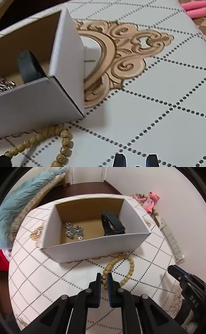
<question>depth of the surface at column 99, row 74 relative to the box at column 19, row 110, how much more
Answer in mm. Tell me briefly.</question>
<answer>Looks like 55 millimetres.</answer>
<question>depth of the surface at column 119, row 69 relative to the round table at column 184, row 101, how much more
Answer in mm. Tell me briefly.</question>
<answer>Looks like 52 millimetres.</answer>
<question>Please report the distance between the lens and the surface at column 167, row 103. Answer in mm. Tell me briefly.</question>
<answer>Close to 189 millimetres.</answer>
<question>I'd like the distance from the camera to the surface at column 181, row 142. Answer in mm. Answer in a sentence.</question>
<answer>The camera is 160 millimetres from the surface at column 181, row 142.</answer>
